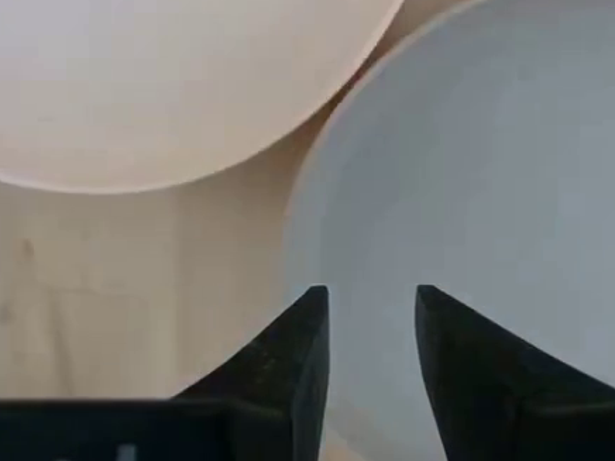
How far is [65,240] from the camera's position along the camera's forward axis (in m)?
0.146

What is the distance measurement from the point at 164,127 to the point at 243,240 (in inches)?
1.60

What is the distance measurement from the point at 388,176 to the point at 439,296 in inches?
2.13

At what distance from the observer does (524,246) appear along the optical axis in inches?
5.76

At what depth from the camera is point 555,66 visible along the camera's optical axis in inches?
4.99

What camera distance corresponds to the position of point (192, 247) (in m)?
0.146

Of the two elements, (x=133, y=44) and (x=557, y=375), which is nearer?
(x=557, y=375)

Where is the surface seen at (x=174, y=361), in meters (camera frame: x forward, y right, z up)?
(0.162, -0.046, -0.046)

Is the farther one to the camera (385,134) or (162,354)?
(162,354)

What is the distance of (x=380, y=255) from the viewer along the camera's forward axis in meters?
0.149

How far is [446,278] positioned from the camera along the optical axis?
15.1 cm

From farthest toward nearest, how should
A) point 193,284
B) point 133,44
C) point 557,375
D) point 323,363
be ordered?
1. point 193,284
2. point 133,44
3. point 323,363
4. point 557,375

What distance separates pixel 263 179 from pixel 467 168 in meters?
0.063

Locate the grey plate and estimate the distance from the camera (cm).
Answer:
(591, 179), 13.8 cm

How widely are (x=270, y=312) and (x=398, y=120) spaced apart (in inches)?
2.95

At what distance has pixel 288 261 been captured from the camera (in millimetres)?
148

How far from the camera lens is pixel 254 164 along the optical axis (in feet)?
0.450

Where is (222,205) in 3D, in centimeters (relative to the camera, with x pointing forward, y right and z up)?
(14.1, -2.6, 0.8)
